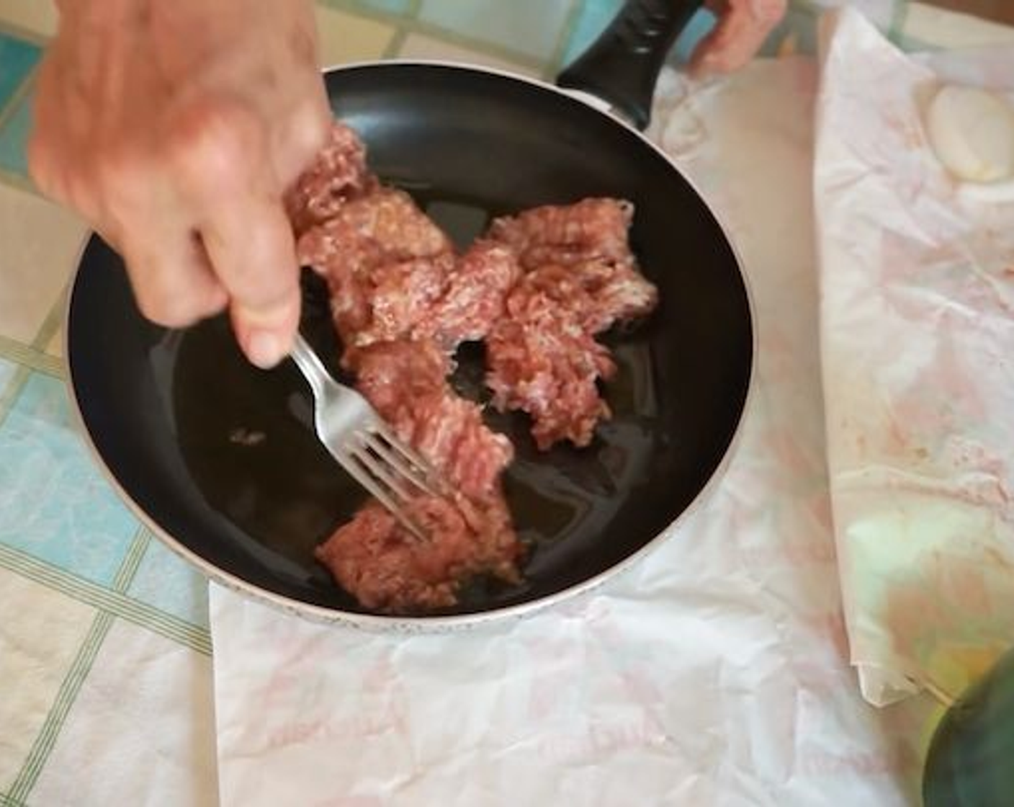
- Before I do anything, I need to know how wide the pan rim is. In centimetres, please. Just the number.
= 20.8
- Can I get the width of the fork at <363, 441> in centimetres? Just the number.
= 2.1
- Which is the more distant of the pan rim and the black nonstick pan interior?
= black nonstick pan interior
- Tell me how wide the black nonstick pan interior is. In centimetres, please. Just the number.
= 24.4
